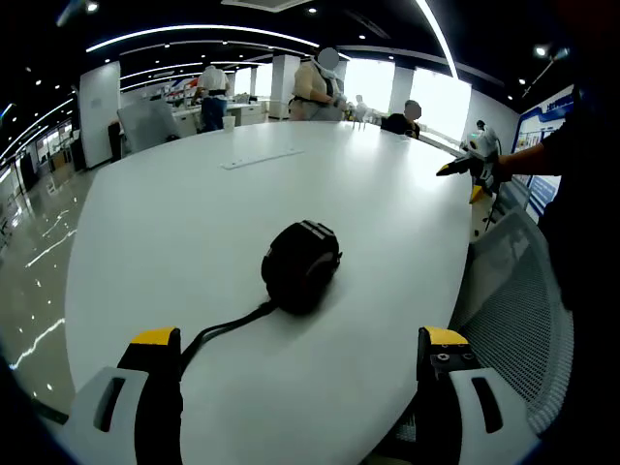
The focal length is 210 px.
Input: I need to know which of the tape measure at <301, 264> and pixel <164, 173> is farther from the camera.
Output: pixel <164, 173>
Input: Given pixel <243, 279> and pixel <462, 273>, return the one closer to the camera.
Output: pixel <243, 279>
Input: At what distance from the camera does pixel <358, 91> appear? No need to be exact. Say it as you would aloud.
Output: four thousand one hundred fifteen millimetres
Input: Depth to pixel <350, 295>, please. No need to be exact. Say it as you would aloud.
Output: two hundred fifty-two millimetres
Input: Say the depth of pixel <382, 307>. No need to be exact. Say it as you would aloud.
Output: two hundred forty-two millimetres
Input: From where this photo was taken, how far away is pixel <254, 186>? No need to be exact. Say it as you would aloud.
Output: four hundred fifty-three millimetres
